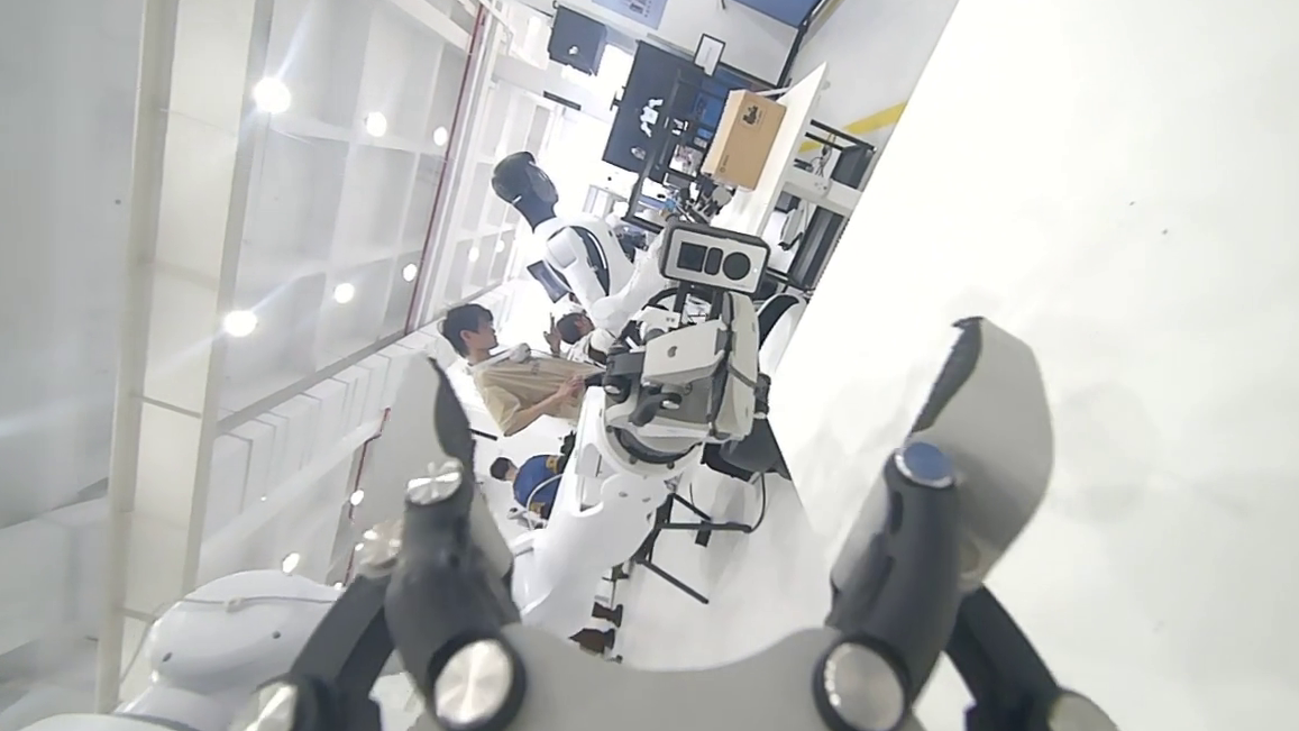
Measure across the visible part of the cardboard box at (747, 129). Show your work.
Physical size ≈ 33.0 cm
Opposite edges: (727, 183), (760, 96)
Size in pixels = √((760 − 727)² + (183 − 96)²) = 93 px
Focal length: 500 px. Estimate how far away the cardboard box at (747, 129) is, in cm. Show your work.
Distance = focal length × physical size / size in pixels = 500 × 33.0 / 93 = 177.4 cm
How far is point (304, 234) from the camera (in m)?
3.96
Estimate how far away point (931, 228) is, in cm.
40.2
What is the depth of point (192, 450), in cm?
344.7
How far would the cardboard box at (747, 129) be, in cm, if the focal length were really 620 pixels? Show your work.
Distance = focal length × physical size / size in pixels = 620 × 33.0 / 93 = 220.0 cm
